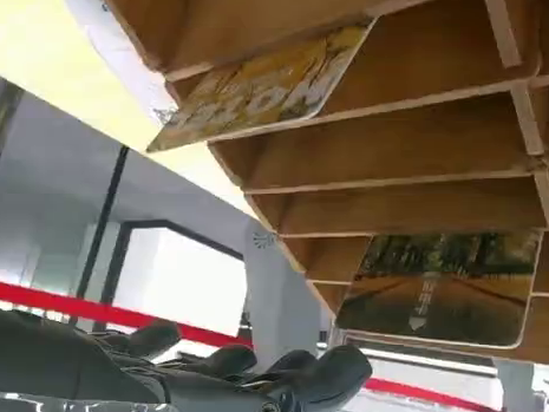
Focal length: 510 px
rack (x, y) ... (451, 165)
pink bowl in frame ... N
yellow card (x, y) ... (263, 90)
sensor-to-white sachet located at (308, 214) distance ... not visible
